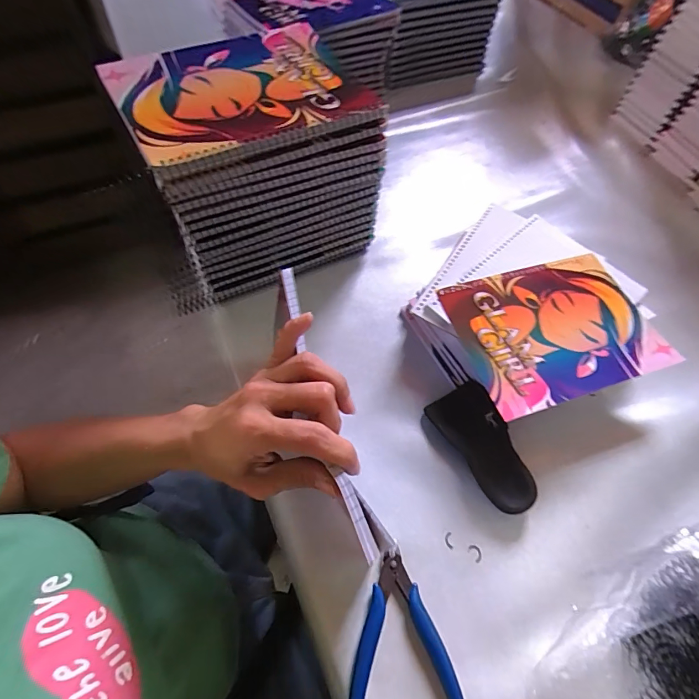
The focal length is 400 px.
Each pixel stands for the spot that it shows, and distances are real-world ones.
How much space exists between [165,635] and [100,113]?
4.490ft

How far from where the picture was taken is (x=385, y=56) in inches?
23.22

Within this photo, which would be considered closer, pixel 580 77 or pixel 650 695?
pixel 650 695

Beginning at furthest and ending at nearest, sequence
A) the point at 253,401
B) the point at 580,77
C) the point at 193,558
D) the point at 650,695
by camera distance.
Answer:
the point at 580,77 > the point at 193,558 > the point at 650,695 > the point at 253,401

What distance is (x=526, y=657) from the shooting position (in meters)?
0.30

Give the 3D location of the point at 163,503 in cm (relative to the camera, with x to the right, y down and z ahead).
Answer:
(-21.3, 17.7, 45.9)

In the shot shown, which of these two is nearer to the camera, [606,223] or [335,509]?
[335,509]

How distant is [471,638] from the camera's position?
310 millimetres

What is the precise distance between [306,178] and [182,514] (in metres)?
0.39

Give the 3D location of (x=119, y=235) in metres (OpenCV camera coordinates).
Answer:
(-0.782, -0.387, 1.359)

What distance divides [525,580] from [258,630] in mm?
281

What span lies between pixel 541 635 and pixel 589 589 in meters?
0.06

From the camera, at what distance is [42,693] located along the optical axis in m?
0.20

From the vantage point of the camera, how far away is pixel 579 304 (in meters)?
0.41

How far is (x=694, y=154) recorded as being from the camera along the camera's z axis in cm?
56.9

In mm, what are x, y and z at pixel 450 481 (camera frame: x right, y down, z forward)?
(93, 122, 367)

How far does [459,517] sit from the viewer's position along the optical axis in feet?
1.16

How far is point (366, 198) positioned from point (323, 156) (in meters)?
0.09

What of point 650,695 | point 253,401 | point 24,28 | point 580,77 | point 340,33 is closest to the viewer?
point 253,401

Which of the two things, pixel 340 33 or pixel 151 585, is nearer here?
pixel 151 585

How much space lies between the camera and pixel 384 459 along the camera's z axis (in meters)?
0.38

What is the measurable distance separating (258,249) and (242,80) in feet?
0.47

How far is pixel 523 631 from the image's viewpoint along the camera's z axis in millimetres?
311
